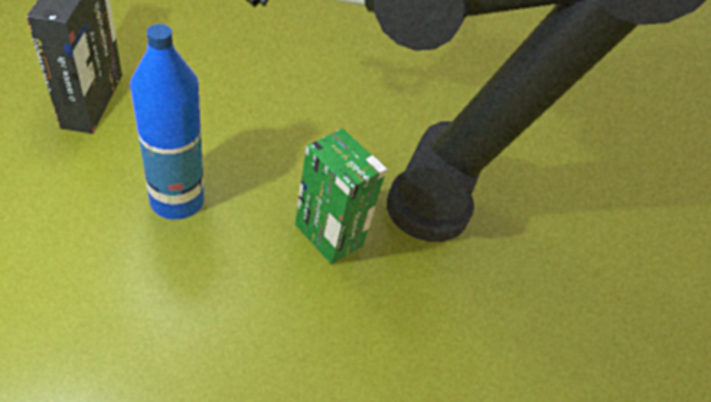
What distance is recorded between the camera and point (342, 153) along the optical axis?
821 mm

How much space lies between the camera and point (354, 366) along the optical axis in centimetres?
81.3

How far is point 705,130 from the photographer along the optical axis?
4.170 feet

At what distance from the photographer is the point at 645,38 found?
1457 millimetres

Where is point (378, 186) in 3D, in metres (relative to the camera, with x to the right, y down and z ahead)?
(0.028, -0.018, 0.837)

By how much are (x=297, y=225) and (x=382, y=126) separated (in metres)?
0.294

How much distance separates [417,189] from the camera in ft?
2.997

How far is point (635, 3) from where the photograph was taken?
0.638 m

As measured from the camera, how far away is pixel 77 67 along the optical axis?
90.0cm

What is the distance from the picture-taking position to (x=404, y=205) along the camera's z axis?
0.970 meters

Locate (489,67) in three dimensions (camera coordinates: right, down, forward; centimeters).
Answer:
(26.8, -27.2, 130.2)

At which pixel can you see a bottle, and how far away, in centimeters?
(169, 127), 77.4 centimeters
